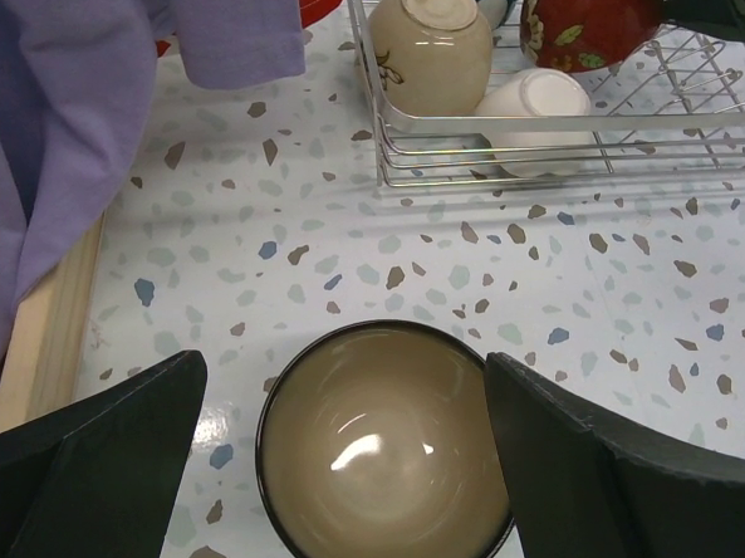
The gripper tips — how far from the dark-rimmed bowl at (387, 450) in mm? 143 millimeters
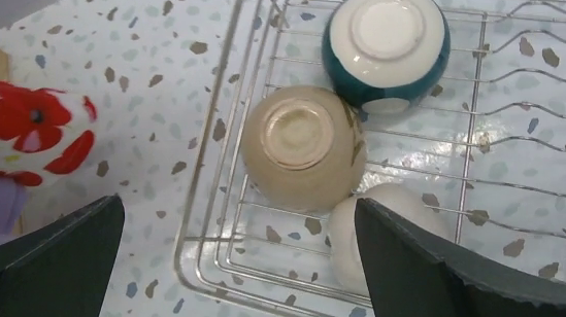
The gripper tips — how far from the tan bowl at (302, 147) in mm? 177 millimeters
